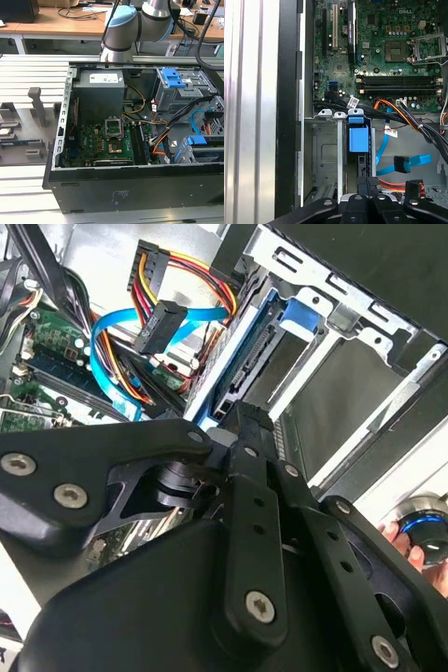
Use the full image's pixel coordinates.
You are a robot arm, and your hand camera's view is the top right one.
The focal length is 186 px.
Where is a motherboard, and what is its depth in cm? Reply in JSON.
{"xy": [393, 46], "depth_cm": 35.8}
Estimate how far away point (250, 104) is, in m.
0.367
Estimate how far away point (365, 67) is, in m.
0.356
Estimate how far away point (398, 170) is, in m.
0.246
